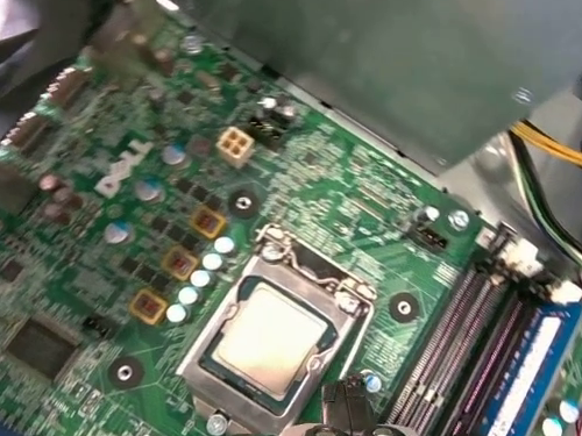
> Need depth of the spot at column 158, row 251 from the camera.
~0.178 m
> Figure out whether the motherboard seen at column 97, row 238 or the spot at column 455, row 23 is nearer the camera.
The spot at column 455, row 23
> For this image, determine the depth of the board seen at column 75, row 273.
~0.175 m
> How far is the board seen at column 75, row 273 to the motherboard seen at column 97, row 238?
~0.015 m
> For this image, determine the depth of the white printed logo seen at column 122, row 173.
~0.184 m
